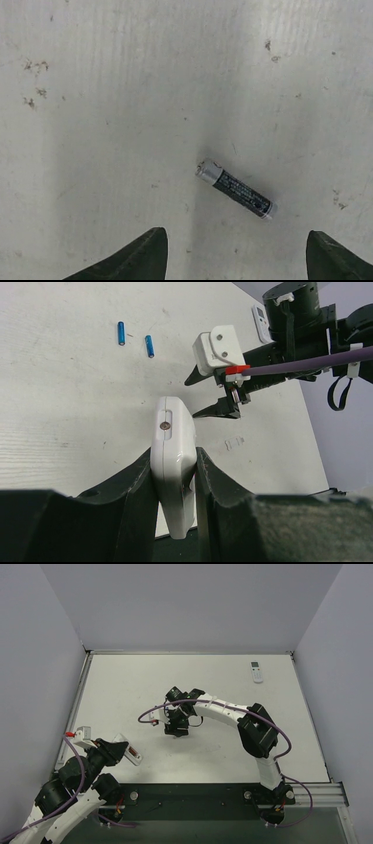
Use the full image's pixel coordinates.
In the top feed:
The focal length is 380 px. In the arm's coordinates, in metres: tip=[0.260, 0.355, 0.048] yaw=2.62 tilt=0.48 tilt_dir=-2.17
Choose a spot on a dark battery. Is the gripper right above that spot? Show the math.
Dark battery: at (236, 190)
Where the gripper would land: (232, 203)
Offset right in the picture ~ 0.002 m
Offset up in the picture ~ 0.007 m
Picture right, in the arm's axes = (cos(yaw), sin(yaw)) = (cos(2.62), sin(2.62)) = (-0.867, 0.498)
Picture up, in the arm's axes = (-sin(yaw), cos(yaw)) = (-0.498, -0.867)
Move = offset right * picture right + offset up * picture up = 0.002 * (-0.867, 0.498) + 0.007 * (-0.498, -0.867) = (-0.005, -0.005) m
New position = tip + move = (0.260, 0.355) + (-0.005, -0.005) = (0.255, 0.350) m
Distance to move = sqrt((-0.005)**2 + (-0.005)**2) = 0.007 m
Lined up (within 0.02 m)? 0.007 < 0.02, so yes
